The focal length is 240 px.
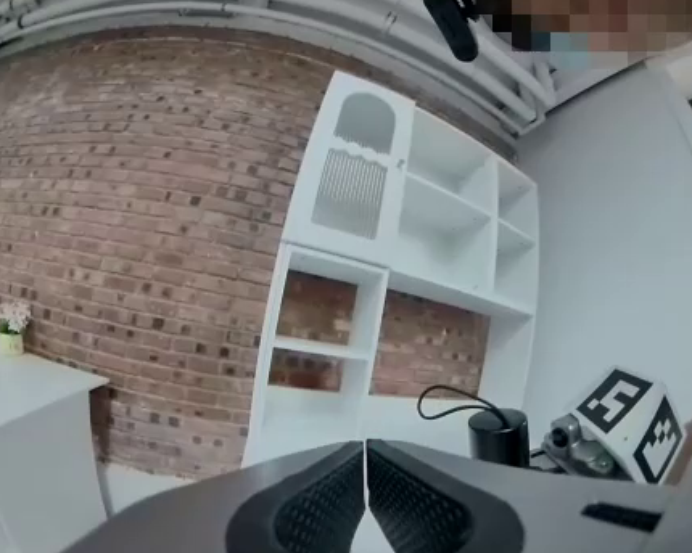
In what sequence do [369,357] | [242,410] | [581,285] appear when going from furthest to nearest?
[581,285] → [242,410] → [369,357]

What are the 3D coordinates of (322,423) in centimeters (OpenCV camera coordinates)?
(-7.4, 43.8, 64.0)

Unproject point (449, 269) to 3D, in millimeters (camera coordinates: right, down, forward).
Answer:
(436, -38, 978)

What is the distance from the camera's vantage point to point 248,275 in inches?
33.25

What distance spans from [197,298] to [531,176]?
1.939 metres

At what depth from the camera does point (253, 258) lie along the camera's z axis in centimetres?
85.8

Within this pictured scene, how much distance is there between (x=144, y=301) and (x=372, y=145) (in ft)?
3.016

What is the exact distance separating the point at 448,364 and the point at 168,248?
1255mm

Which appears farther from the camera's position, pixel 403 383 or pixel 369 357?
pixel 403 383

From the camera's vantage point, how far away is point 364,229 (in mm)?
647

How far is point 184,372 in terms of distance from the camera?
72.5cm

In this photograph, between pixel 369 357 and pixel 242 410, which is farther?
pixel 242 410

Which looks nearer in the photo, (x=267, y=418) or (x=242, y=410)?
(x=267, y=418)

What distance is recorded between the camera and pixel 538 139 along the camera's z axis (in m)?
1.278

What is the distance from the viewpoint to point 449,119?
4.176 feet

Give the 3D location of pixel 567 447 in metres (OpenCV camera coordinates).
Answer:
(0.178, 0.130, 0.119)

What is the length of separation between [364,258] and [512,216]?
0.886 metres

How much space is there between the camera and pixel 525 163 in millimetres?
1370

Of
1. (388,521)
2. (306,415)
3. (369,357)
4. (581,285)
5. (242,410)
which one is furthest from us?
(581,285)

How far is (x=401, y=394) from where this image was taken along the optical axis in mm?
936

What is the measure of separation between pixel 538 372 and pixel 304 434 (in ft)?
3.946

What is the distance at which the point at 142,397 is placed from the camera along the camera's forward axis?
0.660 metres

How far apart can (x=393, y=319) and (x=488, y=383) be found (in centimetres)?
55.7
